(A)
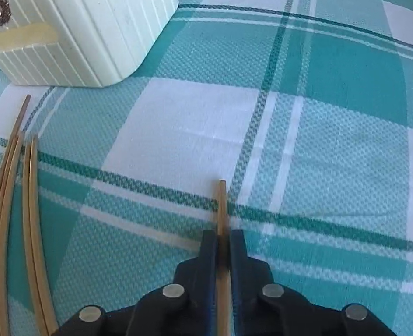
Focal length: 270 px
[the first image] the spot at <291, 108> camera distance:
153 mm.
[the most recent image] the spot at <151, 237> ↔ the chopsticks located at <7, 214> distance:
110 mm.
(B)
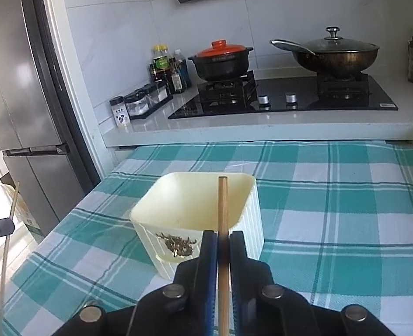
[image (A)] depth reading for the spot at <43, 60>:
162 mm.
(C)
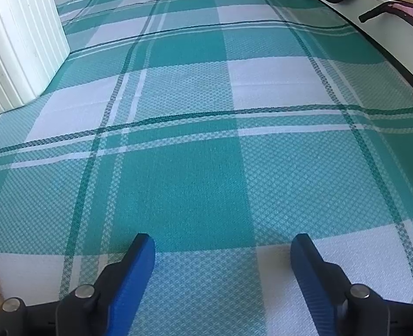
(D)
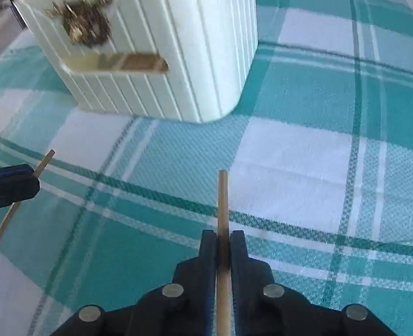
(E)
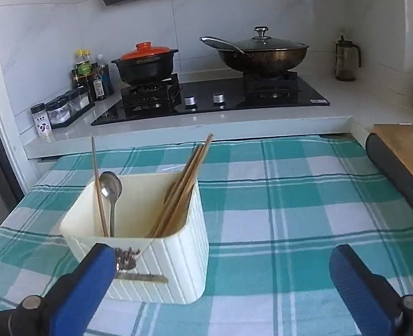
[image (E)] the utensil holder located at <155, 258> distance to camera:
269 mm.
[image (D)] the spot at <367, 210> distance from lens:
145 mm.
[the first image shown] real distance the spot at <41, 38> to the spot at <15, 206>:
115 mm.
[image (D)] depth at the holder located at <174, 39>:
134 mm.
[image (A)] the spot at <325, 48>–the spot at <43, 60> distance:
211 mm.
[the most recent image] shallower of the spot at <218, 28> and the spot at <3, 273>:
The spot at <3, 273>.
